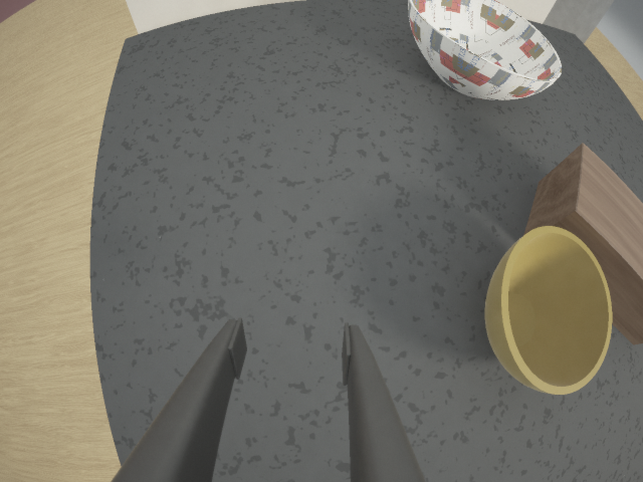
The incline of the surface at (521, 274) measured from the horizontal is 50 deg.
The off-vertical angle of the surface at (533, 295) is 46 deg.
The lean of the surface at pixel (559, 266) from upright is 25 deg.
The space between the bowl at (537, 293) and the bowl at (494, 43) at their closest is 12.4 centimetres.
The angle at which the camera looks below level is 69 deg.
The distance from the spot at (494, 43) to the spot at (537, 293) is 28.4 centimetres.
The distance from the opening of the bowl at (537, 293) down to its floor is 5.3 centimetres.
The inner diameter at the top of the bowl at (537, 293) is 9.4 centimetres.
